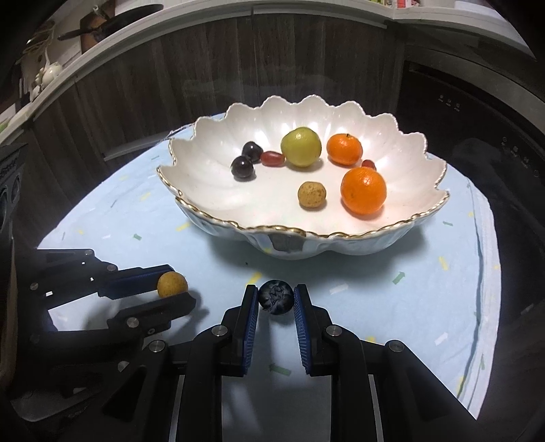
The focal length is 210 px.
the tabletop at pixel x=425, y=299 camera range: 13.1 cm
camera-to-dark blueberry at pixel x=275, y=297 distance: 11.4 cm
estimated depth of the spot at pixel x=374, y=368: 6.1 cm
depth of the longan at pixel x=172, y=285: 12.2 cm
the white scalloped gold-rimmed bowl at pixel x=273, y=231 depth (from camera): 9.7 cm
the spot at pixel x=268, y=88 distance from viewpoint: 46.3 cm
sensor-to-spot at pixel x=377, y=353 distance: 6.5 cm
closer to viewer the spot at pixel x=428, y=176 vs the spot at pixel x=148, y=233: the spot at pixel x=428, y=176
